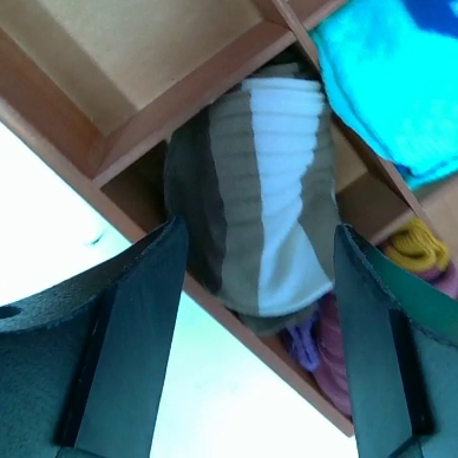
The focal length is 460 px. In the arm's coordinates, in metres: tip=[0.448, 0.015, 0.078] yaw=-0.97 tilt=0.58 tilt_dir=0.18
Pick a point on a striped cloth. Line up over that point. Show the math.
Striped cloth: pixel (249, 169)
Spot straight below the gripper: (256, 225)
Offset right in the image: about -0.001 m
Offset up in the image: about 0.018 m
Image right, in the arm's axes = (cos(yaw), sin(yaw)) = (cos(-0.97), sin(-0.97)) = (0.565, -0.825)
Image up, in the arm's axes = (-sin(yaw), cos(yaw)) = (0.825, 0.565)
Move = offset right * image right + offset up * image up = -0.001 * (0.565, -0.825) + 0.018 * (0.825, 0.565) = (0.014, 0.011) m
Goal = tip + move = (0.448, 0.015) + (0.014, 0.011) = (0.462, 0.026) m
Distance to move = sqrt(0.014^2 + 0.011^2) = 0.018 m
Lined up already (within 0.02 m)? 0.018 < 0.02, so yes
